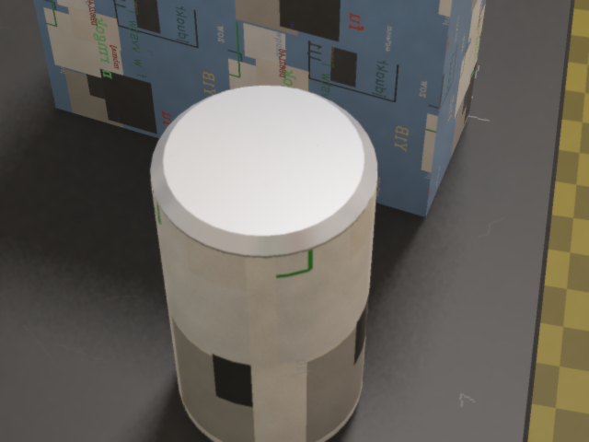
Give me the depth of the can at pixel [266, 261]. approximately 0.356 meters
what depth is point [27, 335] at approximately 0.480 meters
Say the depth of point [295, 208]. approximately 0.360 meters
what depth is point [184, 30] at approximately 0.486 meters
